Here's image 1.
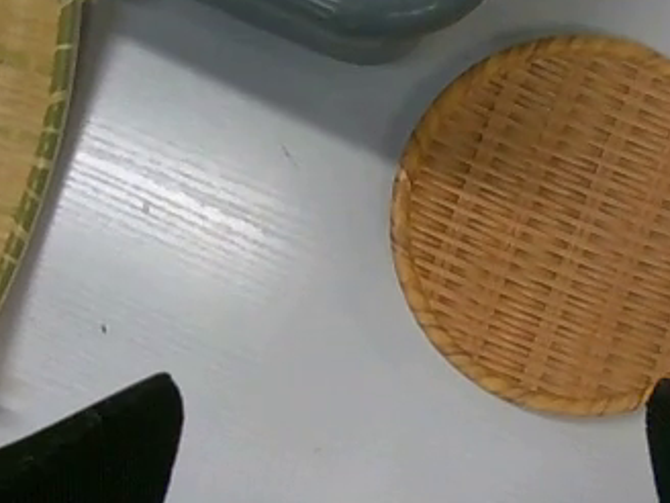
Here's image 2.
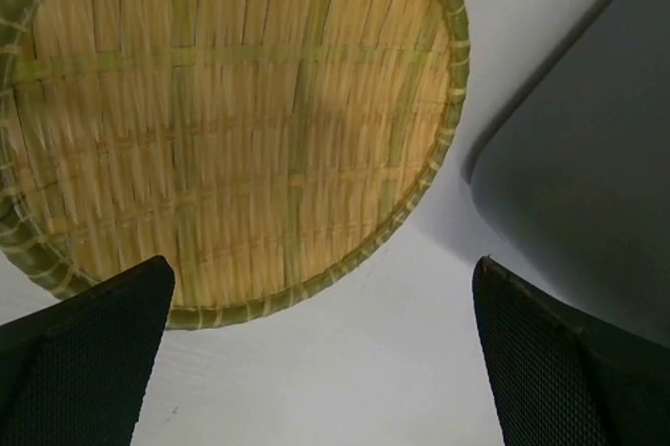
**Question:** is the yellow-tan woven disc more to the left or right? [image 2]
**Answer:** left

